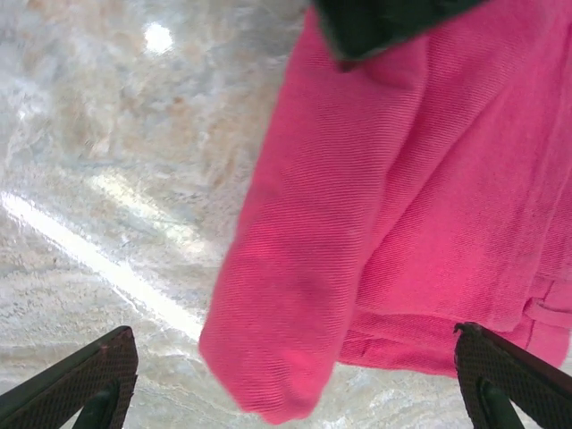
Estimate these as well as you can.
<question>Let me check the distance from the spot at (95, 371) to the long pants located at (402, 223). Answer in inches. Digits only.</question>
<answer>7</answer>
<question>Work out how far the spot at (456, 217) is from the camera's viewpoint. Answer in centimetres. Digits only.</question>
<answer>23</answer>
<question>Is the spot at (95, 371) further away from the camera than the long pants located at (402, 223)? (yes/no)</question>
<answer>No.</answer>
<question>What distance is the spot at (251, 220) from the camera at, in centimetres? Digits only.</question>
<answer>17</answer>
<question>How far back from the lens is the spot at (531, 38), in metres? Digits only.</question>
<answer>0.19</answer>
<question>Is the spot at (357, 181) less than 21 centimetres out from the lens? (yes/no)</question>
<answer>Yes.</answer>
